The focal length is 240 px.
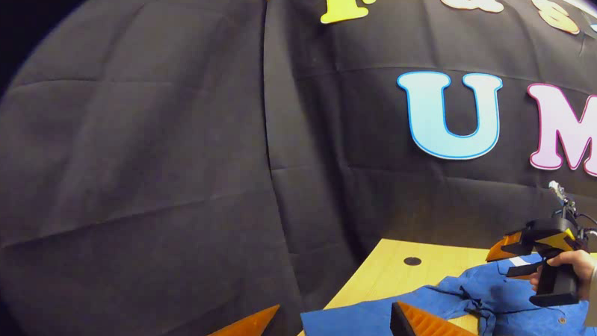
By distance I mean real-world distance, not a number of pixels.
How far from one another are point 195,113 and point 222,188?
26.6cm

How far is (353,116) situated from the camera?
774 mm

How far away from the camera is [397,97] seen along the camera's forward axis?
67.9cm

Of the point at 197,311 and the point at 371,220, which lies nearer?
the point at 197,311

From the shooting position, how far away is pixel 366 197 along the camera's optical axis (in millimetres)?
791

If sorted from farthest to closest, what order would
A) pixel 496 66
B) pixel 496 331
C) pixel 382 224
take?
pixel 382 224 → pixel 496 66 → pixel 496 331

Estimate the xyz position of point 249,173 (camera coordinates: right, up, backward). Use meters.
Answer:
(-0.159, -0.017, -0.769)

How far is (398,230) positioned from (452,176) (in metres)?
0.282

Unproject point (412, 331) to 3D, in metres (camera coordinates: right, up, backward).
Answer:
(0.054, -0.091, -0.082)

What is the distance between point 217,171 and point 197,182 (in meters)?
0.076

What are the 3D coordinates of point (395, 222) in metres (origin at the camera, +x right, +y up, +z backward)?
(0.329, -0.207, -0.742)

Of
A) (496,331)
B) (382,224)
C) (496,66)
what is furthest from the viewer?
(382,224)

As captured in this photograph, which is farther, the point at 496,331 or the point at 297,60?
the point at 297,60

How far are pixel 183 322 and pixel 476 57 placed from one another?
1.246m

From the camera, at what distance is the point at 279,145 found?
0.844 m

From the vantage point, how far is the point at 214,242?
64.3 cm

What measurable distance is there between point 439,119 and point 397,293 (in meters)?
0.561

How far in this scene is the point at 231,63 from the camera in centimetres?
73.2

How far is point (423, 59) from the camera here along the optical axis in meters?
0.606

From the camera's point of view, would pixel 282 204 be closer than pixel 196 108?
No

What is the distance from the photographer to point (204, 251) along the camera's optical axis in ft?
2.017

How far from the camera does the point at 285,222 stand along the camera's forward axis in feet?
2.801

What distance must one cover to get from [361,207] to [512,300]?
1.973 feet
